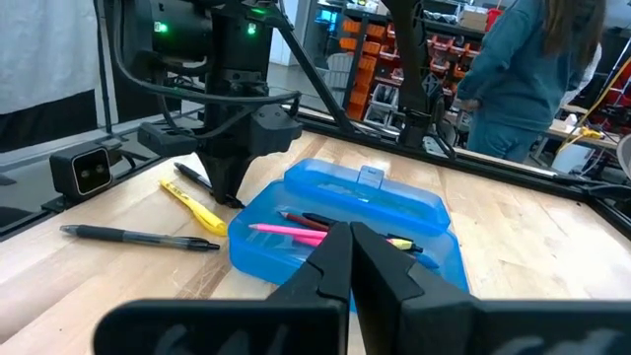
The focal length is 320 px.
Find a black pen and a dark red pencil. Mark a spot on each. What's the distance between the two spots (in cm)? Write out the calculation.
Black pen: at (91, 232), depth ≈ 29.7 cm
Dark red pencil: at (316, 226), depth ≈ 37.2 cm
Difference across the image ≈ 21.1 cm
Depth difference = 37.2 - 29.7 = 7.5 cm
Distance = √(difference across the image² + depth difference²) = √(21.1² + 7.5²) = 22.4 cm
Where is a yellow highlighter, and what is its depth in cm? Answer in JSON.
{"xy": [209, 220], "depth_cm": 34.5}
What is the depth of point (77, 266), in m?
0.267
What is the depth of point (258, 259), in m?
0.282
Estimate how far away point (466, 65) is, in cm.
200.4
